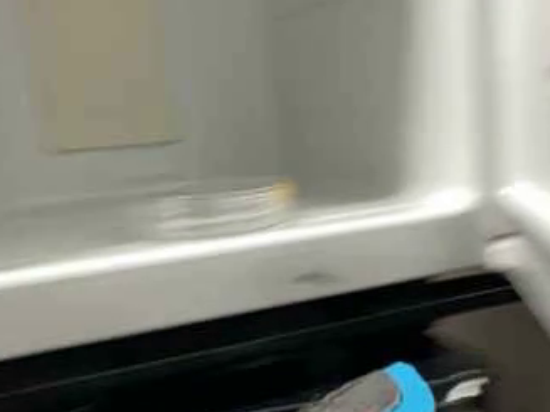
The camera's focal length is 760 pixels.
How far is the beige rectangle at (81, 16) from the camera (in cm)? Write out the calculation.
True span ≈ 9.2 cm
Endpoints: (25, 26), (151, 5)
Span in the image = √((151 − 25)² + (26 − 5)²) = 128 px
Depth = focal length × true span / span in the image = 760 × 9.2 / 128 = 54.6 cm
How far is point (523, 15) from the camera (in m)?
0.348
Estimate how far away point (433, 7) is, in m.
0.401
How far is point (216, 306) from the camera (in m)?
0.344
